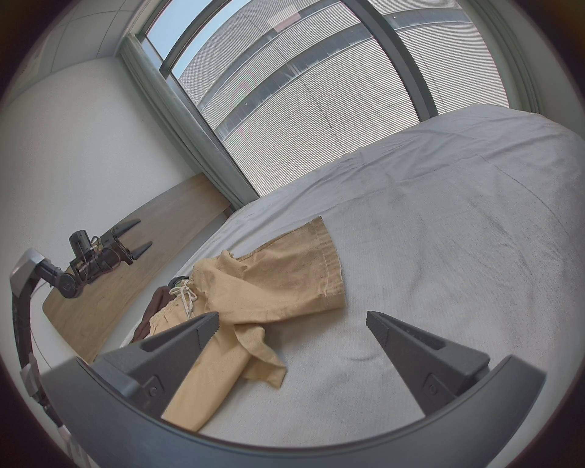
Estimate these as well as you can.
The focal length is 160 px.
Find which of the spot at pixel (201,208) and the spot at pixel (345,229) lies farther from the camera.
It would be the spot at pixel (201,208).

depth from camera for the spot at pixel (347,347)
Roughly 12.1 centimeters.

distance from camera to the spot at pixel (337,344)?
12.9 centimeters or so.

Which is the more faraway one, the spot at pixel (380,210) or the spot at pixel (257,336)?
It's the spot at pixel (380,210).

